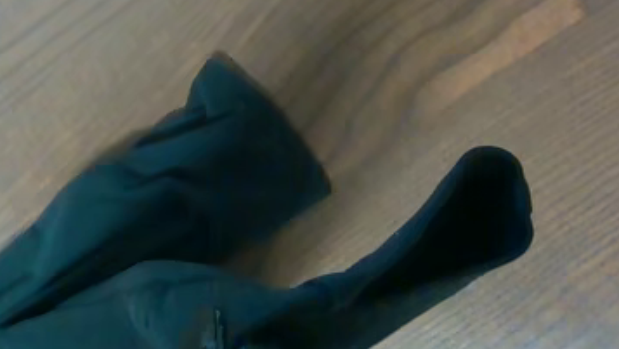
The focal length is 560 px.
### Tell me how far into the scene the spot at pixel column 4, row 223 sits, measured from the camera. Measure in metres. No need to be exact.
Roughly 0.43 metres from the viewpoint.

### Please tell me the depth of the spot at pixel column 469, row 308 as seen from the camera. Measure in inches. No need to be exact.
The depth is 13 inches.

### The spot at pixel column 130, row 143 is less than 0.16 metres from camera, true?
no

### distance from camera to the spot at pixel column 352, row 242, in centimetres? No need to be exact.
Around 34 centimetres.

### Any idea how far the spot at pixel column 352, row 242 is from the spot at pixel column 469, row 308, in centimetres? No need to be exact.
It's about 7 centimetres.

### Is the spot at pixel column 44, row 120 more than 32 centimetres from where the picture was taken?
yes

